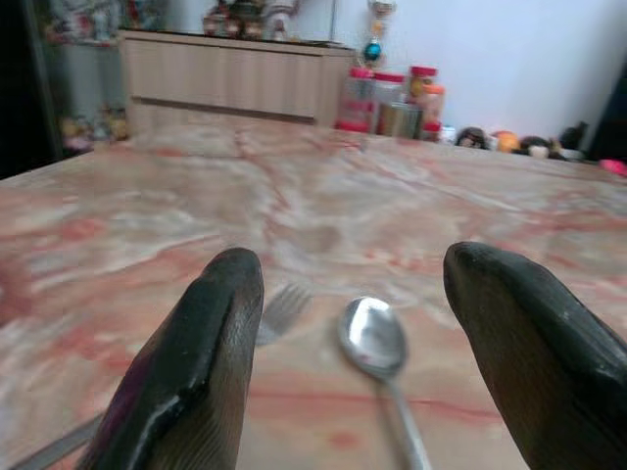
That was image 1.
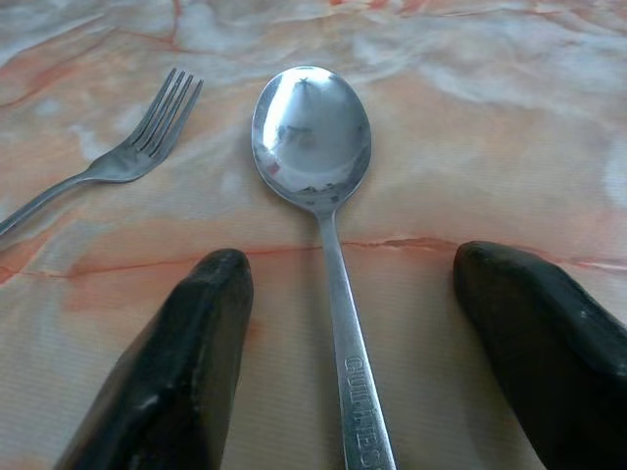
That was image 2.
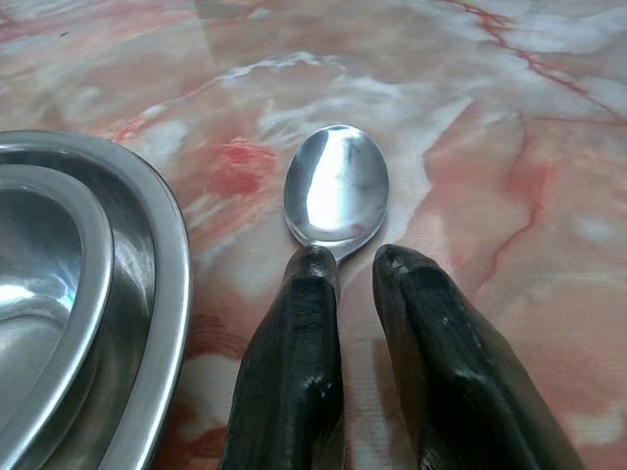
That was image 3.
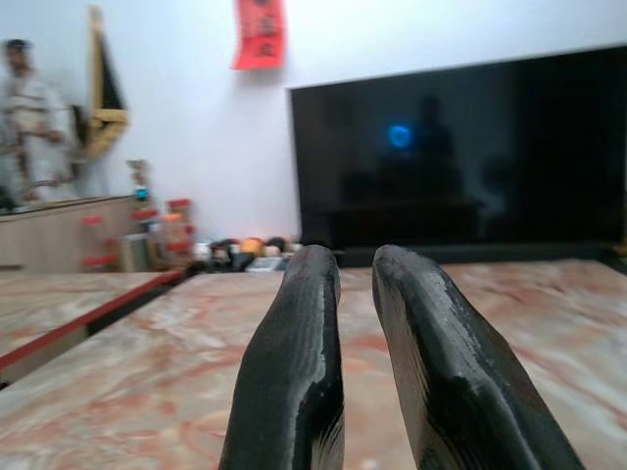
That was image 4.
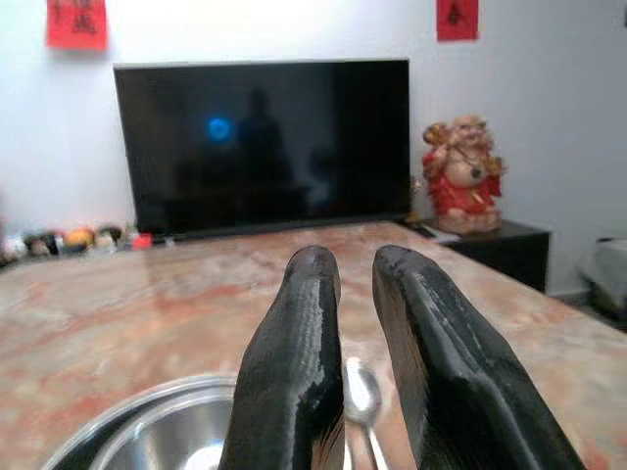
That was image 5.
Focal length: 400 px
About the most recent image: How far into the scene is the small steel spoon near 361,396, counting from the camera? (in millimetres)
325
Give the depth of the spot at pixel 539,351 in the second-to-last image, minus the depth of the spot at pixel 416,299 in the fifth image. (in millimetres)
381
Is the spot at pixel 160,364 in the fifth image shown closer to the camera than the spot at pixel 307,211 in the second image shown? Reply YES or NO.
NO.
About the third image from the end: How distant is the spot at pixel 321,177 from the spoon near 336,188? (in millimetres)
7
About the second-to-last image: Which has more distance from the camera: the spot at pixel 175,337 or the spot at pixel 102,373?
spot at pixel 175,337
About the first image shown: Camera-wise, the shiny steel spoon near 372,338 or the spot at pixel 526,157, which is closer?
shiny steel spoon near 372,338
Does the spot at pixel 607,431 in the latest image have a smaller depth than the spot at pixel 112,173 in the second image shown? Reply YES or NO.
NO.
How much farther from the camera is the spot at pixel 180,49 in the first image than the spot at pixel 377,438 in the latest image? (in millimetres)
739
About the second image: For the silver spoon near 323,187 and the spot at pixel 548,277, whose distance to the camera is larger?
silver spoon near 323,187
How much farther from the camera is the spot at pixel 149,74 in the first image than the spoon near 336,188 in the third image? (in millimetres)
920
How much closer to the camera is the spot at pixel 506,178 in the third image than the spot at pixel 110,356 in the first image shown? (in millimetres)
67
